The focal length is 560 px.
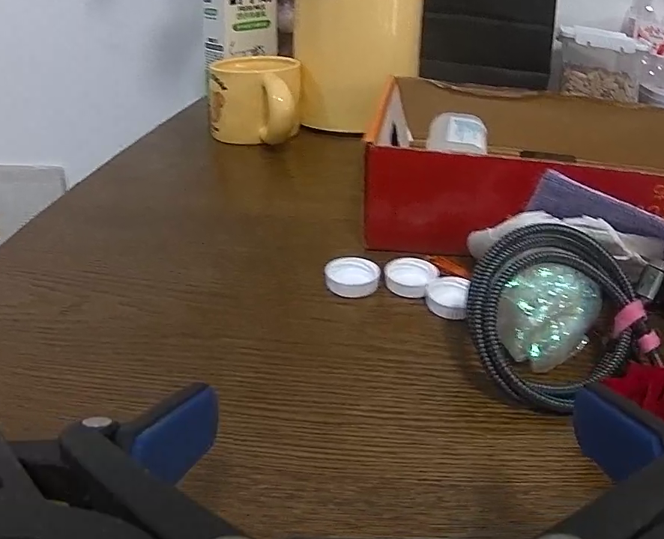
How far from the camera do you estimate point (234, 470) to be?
0.688 feet

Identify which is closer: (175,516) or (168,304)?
(175,516)

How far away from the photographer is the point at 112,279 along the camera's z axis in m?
0.332

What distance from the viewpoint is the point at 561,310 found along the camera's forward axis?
243 mm

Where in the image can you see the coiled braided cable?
[551, 327]

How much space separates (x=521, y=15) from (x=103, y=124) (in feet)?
2.318

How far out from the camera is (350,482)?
205 mm

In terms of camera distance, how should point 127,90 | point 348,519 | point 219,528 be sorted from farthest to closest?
point 127,90 → point 348,519 → point 219,528

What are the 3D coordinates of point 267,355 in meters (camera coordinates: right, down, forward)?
(-0.032, 0.042, 0.272)

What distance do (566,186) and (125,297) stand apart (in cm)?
25.1

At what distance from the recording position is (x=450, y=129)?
0.373m

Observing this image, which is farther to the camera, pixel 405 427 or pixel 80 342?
pixel 80 342

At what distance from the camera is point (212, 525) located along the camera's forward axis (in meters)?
0.068

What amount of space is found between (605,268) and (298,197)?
0.829 feet

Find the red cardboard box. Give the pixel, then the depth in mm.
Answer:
[464, 187], 324 mm

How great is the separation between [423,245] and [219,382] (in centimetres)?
16.1

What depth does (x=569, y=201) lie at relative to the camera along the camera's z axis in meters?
0.262

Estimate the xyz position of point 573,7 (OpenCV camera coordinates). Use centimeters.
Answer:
(34.0, -38.0, 68.9)

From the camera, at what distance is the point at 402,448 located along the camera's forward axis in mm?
219
